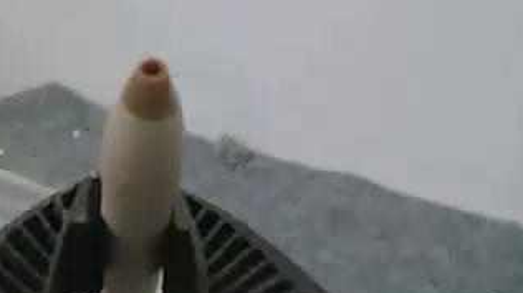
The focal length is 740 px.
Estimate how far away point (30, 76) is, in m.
0.81
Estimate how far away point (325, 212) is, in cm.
45.8
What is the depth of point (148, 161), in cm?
10.9
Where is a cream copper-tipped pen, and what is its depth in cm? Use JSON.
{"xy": [144, 121], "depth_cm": 10.6}
